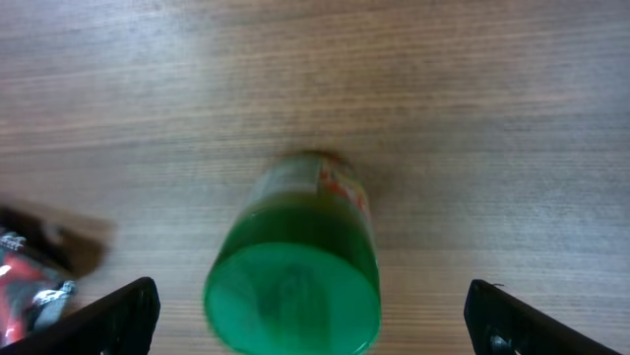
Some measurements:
**Question:** Kindly provide the distance between the spot at (157, 223) and the spot at (181, 24). In centimetres, please. Digits only.
**Answer:** 12.3

**Question:** Compute the norm of the vector from the spot at (300, 114) to the spot at (253, 265). In centimetres, please. Digits only.
**Answer:** 9.3

**Question:** How far is the spot at (253, 265) from me, looking through this camera, in centimetres? Digits only.
**Answer:** 9.9

**Question:** I wonder if the spot at (300, 114) is further away from the camera than the spot at (82, 229). (Y/N)
**Answer:** N

**Question:** Find the distance between the spot at (254, 270) and the spot at (580, 289). In centimetres, please. Digits only.
**Answer:** 21.6

